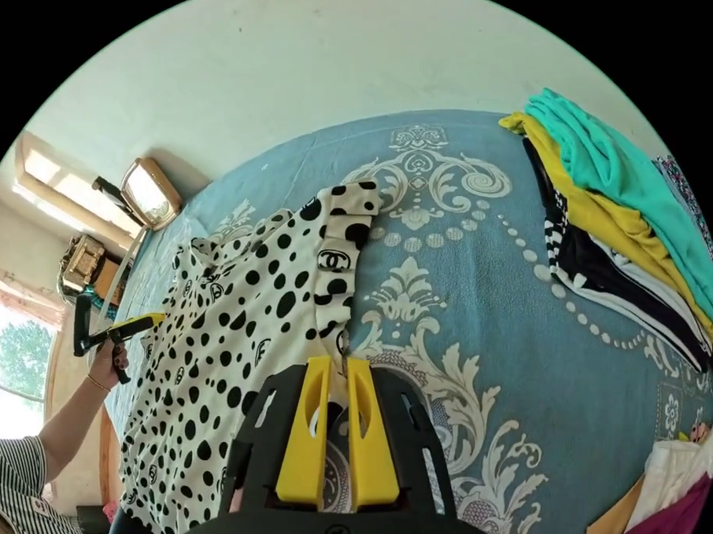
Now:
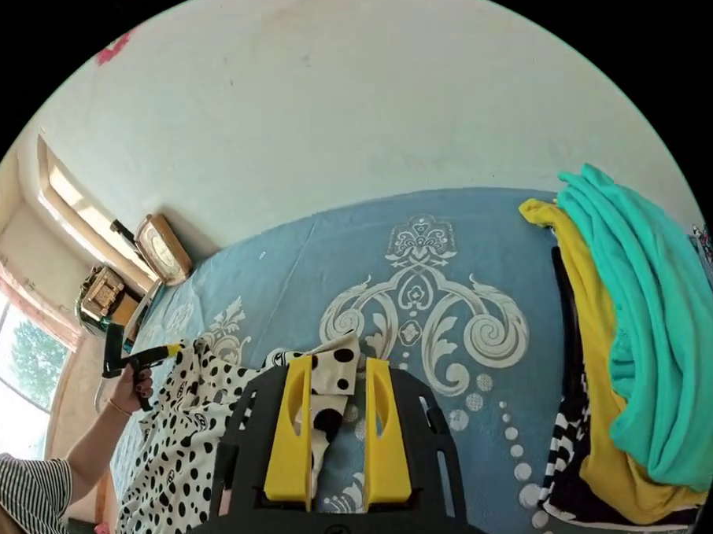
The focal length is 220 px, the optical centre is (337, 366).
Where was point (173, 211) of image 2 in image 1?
[164, 151]
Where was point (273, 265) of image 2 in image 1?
[279, 170]
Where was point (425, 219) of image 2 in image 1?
[420, 125]
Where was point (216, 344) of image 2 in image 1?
[226, 238]
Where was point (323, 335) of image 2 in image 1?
hidden
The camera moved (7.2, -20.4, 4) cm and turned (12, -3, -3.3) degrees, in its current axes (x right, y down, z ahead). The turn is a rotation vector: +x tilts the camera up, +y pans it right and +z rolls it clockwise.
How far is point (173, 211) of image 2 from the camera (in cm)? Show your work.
Same point in image 1: (164, 151)
Lens distortion: too large to triangulate
Estimated depth ≈ 81.9 cm
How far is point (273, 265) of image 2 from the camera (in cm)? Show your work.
Same point in image 1: (279, 170)
Lens distortion: too large to triangulate
Estimated depth ≈ 60.9 cm
